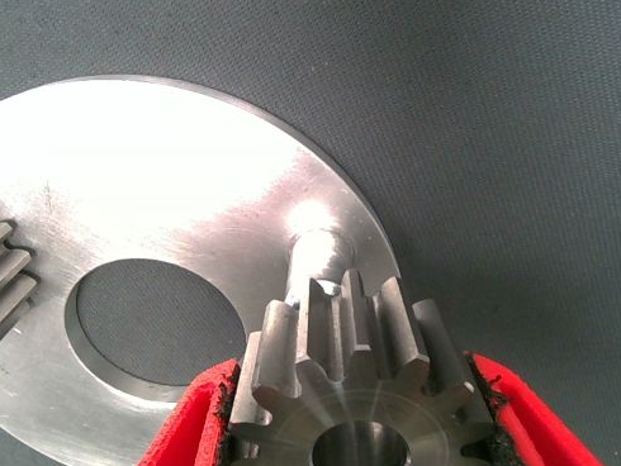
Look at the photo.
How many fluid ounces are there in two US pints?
There are 32 US fluid ounces in two US pints.
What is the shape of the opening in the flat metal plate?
Round
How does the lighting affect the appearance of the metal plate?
Strong light reflects off the plate and leaves part of its surface overexposed to white.
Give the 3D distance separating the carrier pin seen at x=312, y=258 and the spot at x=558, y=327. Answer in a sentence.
It's about 3.0 inches.
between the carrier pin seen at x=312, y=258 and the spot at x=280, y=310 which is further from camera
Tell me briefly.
The carrier pin seen at x=312, y=258.
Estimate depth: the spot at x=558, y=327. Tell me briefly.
Maybe 5.3 inches.
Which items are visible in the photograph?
The photograph shows a metal gear held between red gripper fingers, a metal plate with an upright pin, part of another toothed metal piece, and a dark textured surface.
